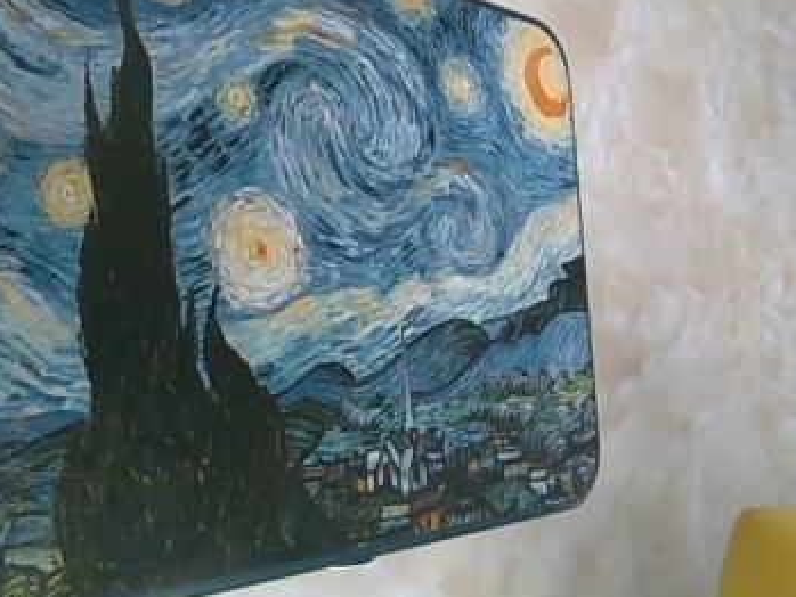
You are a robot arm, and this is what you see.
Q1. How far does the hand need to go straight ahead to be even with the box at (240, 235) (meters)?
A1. 0.082

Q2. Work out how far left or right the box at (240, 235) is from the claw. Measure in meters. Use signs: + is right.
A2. -0.007

